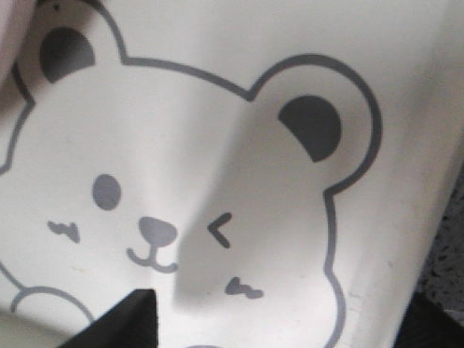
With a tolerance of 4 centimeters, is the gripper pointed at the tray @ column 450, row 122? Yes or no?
No
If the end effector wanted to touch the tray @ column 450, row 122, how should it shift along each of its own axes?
4.2 centimeters right; 5.0 centimeters up; 1.2 centimeters forward
